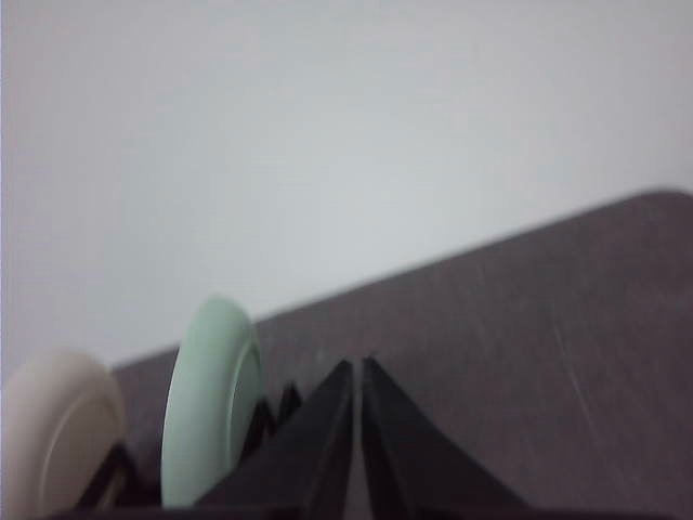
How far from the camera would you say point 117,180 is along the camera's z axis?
2.305 ft

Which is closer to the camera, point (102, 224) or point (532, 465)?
point (532, 465)

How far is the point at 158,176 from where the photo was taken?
70.2 centimetres

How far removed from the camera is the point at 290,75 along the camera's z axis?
66.1cm

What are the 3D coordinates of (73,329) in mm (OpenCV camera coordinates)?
(-451, 114, 786)

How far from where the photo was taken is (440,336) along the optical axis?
584 mm

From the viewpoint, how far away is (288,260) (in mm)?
760

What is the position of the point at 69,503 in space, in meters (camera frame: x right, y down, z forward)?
(-0.218, 0.186, 0.373)

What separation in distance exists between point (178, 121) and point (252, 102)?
107mm

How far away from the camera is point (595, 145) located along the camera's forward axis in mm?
708

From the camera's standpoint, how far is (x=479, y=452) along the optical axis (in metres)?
0.40

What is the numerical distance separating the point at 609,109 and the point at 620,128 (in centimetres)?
3.3

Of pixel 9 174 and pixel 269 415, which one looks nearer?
pixel 269 415

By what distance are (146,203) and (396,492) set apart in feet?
2.37

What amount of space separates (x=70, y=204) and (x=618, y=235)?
768 mm

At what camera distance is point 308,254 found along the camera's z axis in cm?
75.7

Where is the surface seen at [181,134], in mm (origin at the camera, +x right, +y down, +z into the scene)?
(-243, -172, 683)

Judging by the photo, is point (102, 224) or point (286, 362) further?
point (102, 224)

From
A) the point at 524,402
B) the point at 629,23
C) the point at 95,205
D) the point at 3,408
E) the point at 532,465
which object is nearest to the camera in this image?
the point at 3,408

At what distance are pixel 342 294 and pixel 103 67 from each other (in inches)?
18.21

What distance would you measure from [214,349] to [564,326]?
367 mm

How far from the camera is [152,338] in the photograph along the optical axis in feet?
2.61

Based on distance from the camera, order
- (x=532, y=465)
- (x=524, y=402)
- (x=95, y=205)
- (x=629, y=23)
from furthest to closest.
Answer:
(x=95, y=205)
(x=629, y=23)
(x=524, y=402)
(x=532, y=465)
